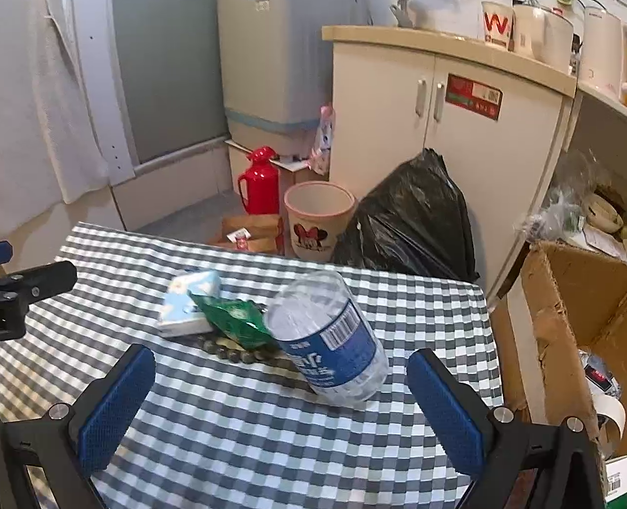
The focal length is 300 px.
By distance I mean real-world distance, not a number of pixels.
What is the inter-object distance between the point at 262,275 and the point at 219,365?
117 millimetres

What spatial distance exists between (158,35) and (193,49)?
0.556 ft

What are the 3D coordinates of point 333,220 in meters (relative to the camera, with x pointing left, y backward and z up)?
(-0.064, -0.949, 0.106)

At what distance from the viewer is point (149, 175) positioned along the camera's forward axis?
3.809ft

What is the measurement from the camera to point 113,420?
66 mm

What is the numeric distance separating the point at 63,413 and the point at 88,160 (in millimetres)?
1195

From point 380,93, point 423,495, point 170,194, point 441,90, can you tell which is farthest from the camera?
point 170,194

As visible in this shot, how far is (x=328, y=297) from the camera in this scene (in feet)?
0.612

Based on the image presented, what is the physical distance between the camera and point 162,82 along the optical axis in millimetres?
988

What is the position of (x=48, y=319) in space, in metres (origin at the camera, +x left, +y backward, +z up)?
(0.307, -0.248, -0.076)

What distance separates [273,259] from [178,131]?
1126 mm

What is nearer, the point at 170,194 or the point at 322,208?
the point at 322,208

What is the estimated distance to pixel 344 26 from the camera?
2.327ft

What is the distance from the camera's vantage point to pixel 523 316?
21.7cm

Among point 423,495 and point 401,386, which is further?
point 401,386

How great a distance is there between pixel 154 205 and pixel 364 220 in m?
0.974

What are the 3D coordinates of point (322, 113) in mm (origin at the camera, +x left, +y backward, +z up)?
(-38, -911, 455)

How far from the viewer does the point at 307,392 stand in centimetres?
22.6

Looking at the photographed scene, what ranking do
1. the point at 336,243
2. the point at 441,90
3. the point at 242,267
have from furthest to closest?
1. the point at 336,243
2. the point at 441,90
3. the point at 242,267

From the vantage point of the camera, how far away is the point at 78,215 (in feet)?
3.159

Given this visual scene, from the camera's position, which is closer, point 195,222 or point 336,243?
point 336,243

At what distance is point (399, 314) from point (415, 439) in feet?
0.415

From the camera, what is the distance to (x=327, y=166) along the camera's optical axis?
42.51 inches
